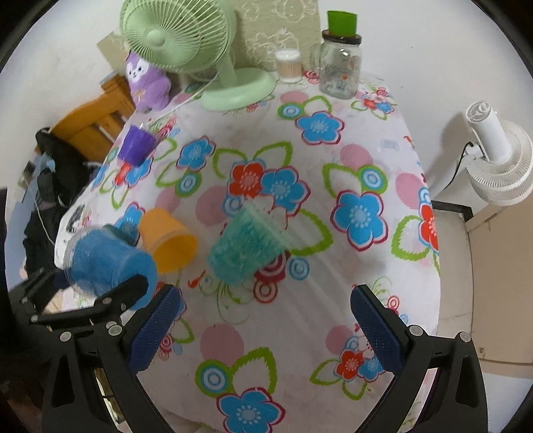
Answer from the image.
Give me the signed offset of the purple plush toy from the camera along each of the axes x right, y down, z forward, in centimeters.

(-28.9, -36.4, 35.3)

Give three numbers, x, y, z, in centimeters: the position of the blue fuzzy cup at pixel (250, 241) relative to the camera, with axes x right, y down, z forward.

(-1.4, 1.3, 19.5)

